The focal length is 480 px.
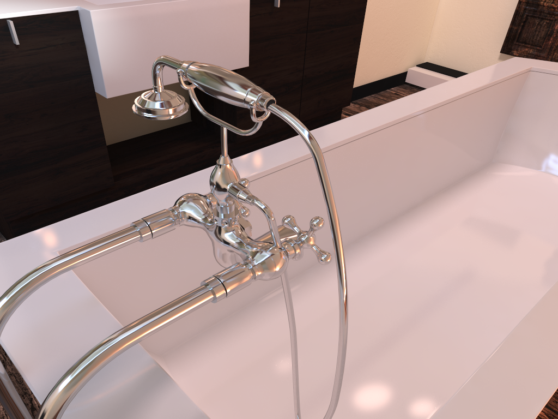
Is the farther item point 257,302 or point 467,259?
point 467,259

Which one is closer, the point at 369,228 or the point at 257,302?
the point at 257,302

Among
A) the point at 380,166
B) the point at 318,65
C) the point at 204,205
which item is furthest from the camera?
the point at 318,65

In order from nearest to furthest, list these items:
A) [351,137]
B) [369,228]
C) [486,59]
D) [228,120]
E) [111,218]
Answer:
[111,218], [351,137], [369,228], [228,120], [486,59]

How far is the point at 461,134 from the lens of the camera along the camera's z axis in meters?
1.74

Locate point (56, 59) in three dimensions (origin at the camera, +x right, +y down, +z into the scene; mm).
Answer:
(-695, -530, 1510)

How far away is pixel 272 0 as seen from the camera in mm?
1984

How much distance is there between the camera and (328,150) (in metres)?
1.23

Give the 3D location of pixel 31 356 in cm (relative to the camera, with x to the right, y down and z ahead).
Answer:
(-33, 17, 65)

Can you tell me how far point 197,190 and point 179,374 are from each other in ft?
1.38

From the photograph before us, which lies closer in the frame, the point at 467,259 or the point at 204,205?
the point at 204,205

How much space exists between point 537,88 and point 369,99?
5.24 feet

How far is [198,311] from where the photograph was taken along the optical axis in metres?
1.17

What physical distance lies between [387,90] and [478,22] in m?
0.75

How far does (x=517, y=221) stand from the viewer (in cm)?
166

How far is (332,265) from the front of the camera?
1.42m

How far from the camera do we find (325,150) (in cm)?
122

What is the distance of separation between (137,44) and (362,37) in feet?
6.30

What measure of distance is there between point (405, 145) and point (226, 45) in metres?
0.81

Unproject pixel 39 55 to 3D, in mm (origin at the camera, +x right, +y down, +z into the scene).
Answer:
(-730, -526, 1471)

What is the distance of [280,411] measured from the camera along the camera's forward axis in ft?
3.40

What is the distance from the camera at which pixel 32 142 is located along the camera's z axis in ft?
5.20

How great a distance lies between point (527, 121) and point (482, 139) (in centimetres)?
23
